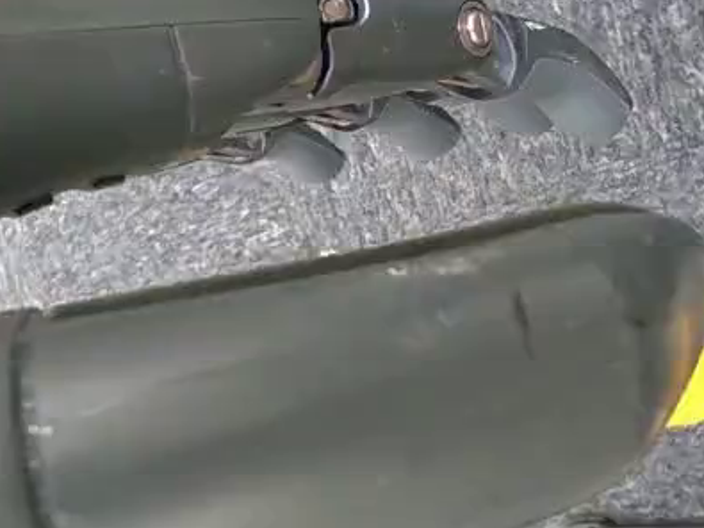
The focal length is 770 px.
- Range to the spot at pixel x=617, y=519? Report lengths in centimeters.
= 65
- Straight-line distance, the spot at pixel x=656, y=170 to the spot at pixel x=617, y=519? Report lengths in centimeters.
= 31
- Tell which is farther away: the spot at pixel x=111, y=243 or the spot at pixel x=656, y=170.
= spot at pixel x=111, y=243
